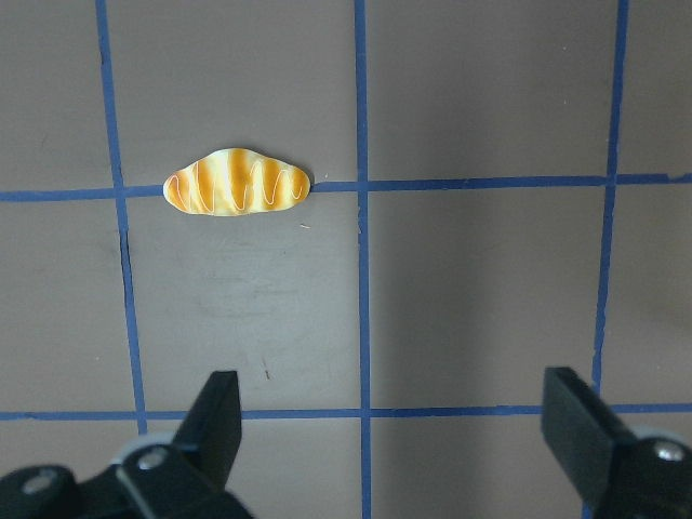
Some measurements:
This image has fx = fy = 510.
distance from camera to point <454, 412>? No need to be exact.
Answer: around 53 centimeters
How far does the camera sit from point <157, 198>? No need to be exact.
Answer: around 50 centimeters
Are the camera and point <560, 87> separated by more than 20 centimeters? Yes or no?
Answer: yes
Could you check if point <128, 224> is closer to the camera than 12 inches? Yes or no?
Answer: no
